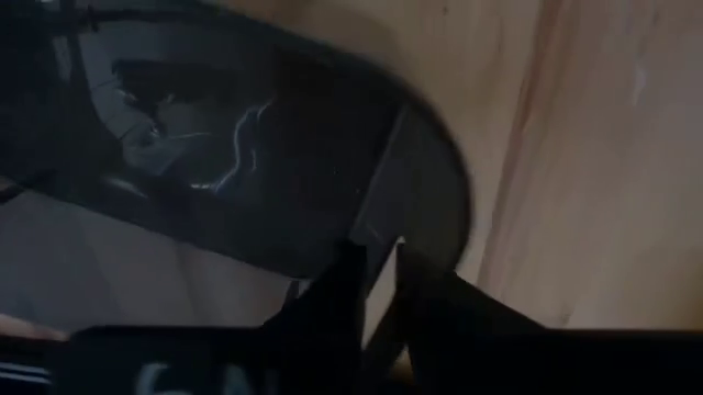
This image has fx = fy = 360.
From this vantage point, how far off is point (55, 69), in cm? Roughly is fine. approx. 13 cm
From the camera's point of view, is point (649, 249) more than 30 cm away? no
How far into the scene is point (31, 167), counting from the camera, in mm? approx. 154 mm
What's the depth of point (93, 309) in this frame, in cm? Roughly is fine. approx. 20 cm
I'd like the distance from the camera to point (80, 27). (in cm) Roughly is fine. approx. 12 cm
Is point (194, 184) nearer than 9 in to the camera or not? yes
